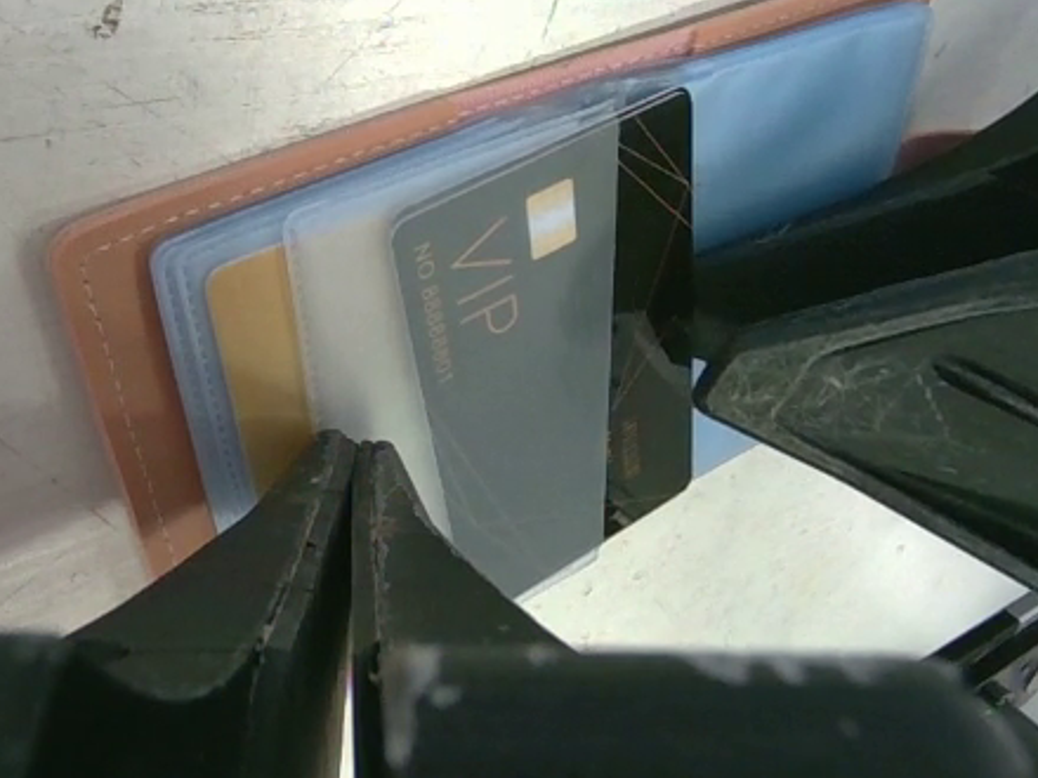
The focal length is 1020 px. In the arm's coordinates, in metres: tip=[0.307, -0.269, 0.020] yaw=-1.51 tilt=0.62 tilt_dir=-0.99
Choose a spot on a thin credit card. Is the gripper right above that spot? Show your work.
Thin credit card: at (506, 244)
Spot straight below the gripper: (307, 407)
Offset right in the image ≈ 0.031 m
Offset up in the image ≈ 0.023 m
Image right, in the arm's axes = (cos(yaw), sin(yaw)) = (cos(-1.51), sin(-1.51)) = (0.061, -0.998)
Image up, in the arm's axes = (-sin(yaw), cos(yaw)) = (0.998, 0.061)
Move = offset right · image right + offset up · image up = 0.031 · (0.061, -0.998) + 0.023 · (0.998, 0.061) = (0.025, -0.030) m
Goal = tip + move = (0.307, -0.269) + (0.025, -0.030) = (0.332, -0.299) m
Distance to move = √(0.025² + (-0.030)²) = 0.039 m
Lined up (within 0.02 m)? 0.039 ≥ 0.02, so no
